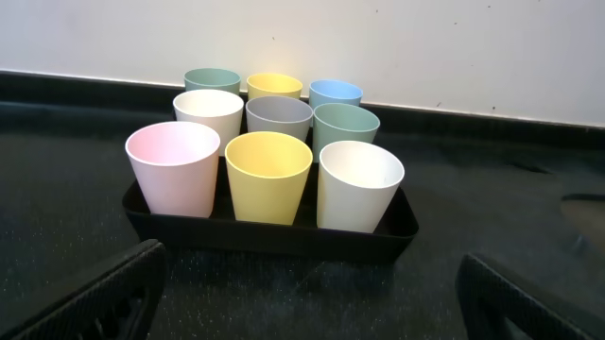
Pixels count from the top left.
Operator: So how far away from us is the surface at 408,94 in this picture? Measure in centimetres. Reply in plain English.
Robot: Looking through the camera, the surface at 408,94 is about 49.9 centimetres away.
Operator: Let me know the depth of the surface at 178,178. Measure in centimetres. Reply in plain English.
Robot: From the viewpoint of this photo, the surface at 178,178 is 23.9 centimetres away.
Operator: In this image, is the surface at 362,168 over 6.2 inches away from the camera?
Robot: Yes
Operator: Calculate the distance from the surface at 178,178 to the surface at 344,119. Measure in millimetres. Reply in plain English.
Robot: From the surface at 178,178 to the surface at 344,119 it is 213 millimetres.
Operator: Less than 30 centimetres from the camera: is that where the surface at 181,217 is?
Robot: Yes
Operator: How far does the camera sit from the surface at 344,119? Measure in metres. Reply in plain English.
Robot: Measured from the camera, the surface at 344,119 is 0.372 metres away.
